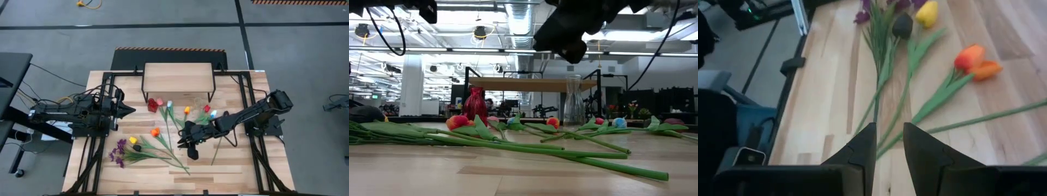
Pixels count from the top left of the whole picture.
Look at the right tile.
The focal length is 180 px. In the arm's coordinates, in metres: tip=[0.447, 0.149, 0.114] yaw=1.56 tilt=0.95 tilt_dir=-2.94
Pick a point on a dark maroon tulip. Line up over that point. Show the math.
Dark maroon tulip: pixel (903, 24)
Spot straight below the gripper: (911, 167)
Gap right in the picture: about 0.016 m (measured parallel to the ground, though from here the point appears left of the landing spot)
Gap up in the picture: about 0.222 m
Picture right, in the arm's axes = (cos(yaw), sin(yaw)) = (cos(1.56), sin(1.56)) = (0.011, 1.000)
Picture up, in the arm's axes = (-sin(yaw), cos(yaw)) = (-1.000, 0.011)
Move = gap right * picture right + gap up * picture up = 0.016 * (0.011, 1.000) + 0.222 * (-1.000, 0.011) = (-0.222, 0.018) m
New position = tip + move = (0.447, 0.149) + (-0.222, 0.018) = (0.225, 0.167) m
Distance to move = sqrt((-0.222)^2 + 0.018^2) = 0.223 m
Lined up already (within 0.02 m)? 0.223 >= 0.02, so no
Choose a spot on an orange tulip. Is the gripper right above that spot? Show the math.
Orange tulip: pixel (973, 59)
Spot straight below the gripper: (911, 167)
Gap right in the picture: about 0.097 m
Gap up in the picture: about 0.121 m
Picture right, in the arm's axes = (cos(yaw), sin(yaw)) = (cos(1.56), sin(1.56)) = (0.011, 1.000)
Picture up, in the arm's axes = (-sin(yaw), cos(yaw)) = (-1.000, 0.011)
Move = gap right * picture right + gap up * picture up = 0.097 * (0.011, 1.000) + 0.121 * (-1.000, 0.011) = (-0.120, 0.098) m
New position = tip + move = (0.447, 0.149) + (-0.120, 0.098) = (0.327, 0.247) m
Distance to move = sqrt((-0.120)^2 + 0.098^2) = 0.155 m
Lined up (within 0.02 m)? 0.155 >= 0.02, so no
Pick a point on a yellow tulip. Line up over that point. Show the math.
Yellow tulip: pixel (927, 13)
Spot straight below the gripper: (911, 167)
Gap right in the picture: about 0.057 m
Gap up in the picture: about 0.242 m
Picture right, in the arm's axes = (cos(yaw), sin(yaw)) = (cos(1.56), sin(1.56)) = (0.011, 1.000)
Picture up, in the arm's axes = (-sin(yaw), cos(yaw)) = (-1.000, 0.011)
Move = gap right * picture right + gap up * picture up = 0.057 * (0.011, 1.000) + 0.242 * (-1.000, 0.011) = (-0.241, 0.060) m
New position = tip + move = (0.447, 0.149) + (-0.241, 0.060) = (0.206, 0.209) m
Distance to move = sqrt((-0.241)^2 + 0.060^2) = 0.248 m
Lined up already (within 0.02 m)? 0.248 >= 0.02, so no
